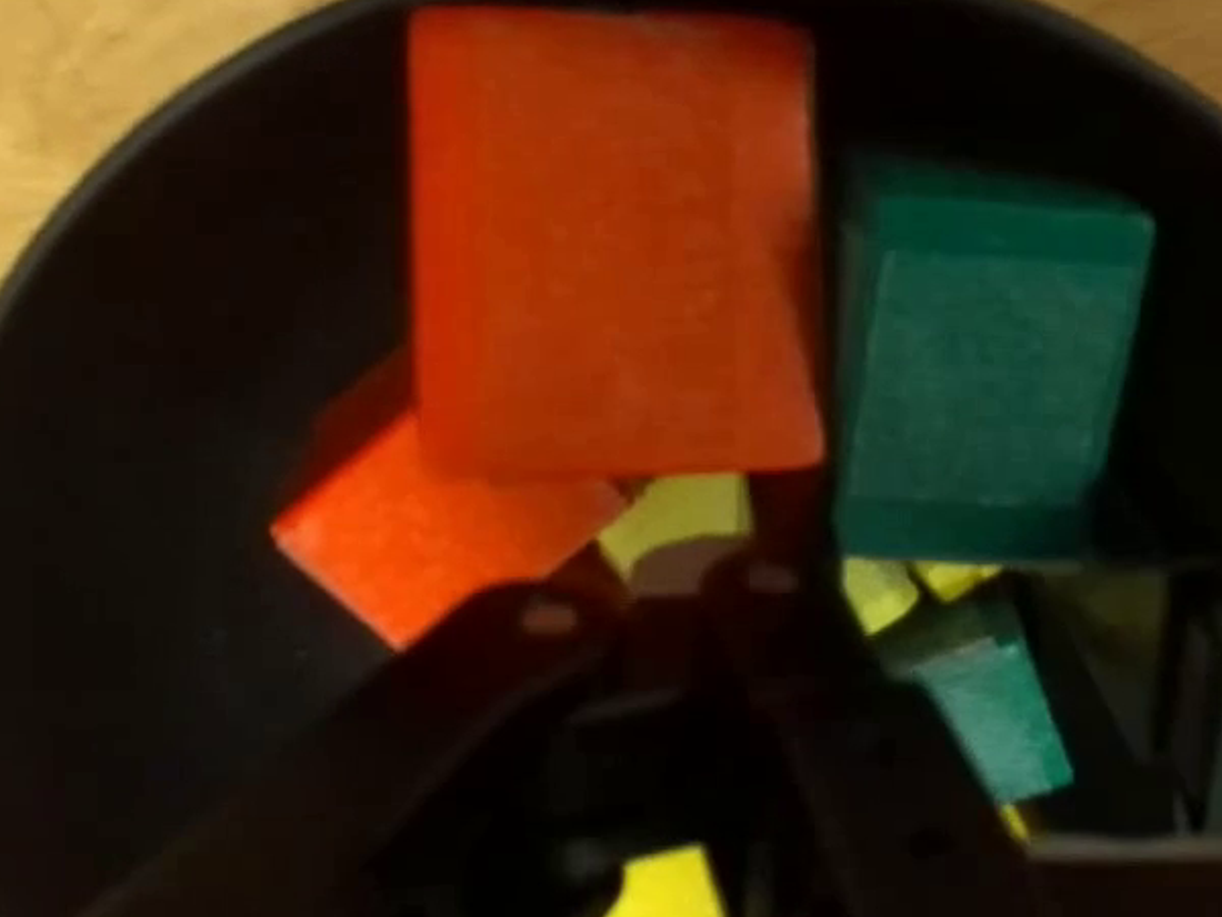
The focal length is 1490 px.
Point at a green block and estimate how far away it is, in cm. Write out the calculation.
Pixel: (990, 361)
Opposite edges: (837, 355), (1124, 377)
Size in pixels = sqrt((1124 - 837)^2 + (377 - 355)^2) = 288 px
True size: about 3.0 cm
Depth = focal length * true size / size in pixels = 1490 * 3.0 / 288 = 15.5 cm
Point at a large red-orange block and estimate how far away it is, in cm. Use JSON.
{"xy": [614, 239], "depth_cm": 15.3}
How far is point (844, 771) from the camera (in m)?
0.09
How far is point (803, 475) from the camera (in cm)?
15.2
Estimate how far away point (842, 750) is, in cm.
9.5
